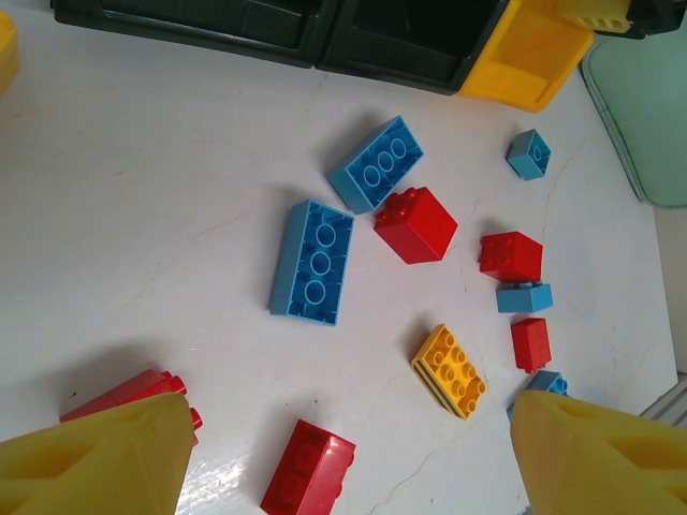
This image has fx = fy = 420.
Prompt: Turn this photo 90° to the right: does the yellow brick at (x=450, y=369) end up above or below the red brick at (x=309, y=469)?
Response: below

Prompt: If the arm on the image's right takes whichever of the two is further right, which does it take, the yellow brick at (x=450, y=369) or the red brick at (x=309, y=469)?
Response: the yellow brick

